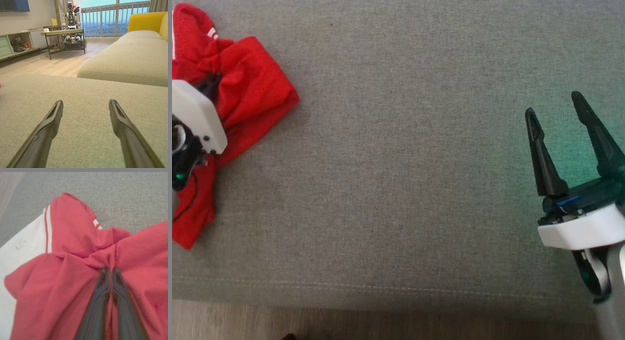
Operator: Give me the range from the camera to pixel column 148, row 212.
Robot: 12.9 centimeters
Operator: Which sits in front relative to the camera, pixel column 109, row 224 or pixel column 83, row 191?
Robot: pixel column 109, row 224
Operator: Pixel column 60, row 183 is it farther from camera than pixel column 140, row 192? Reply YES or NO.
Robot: YES
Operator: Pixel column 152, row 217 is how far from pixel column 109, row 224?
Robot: 5.5 centimeters
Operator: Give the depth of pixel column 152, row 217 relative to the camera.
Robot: 12.6 centimeters
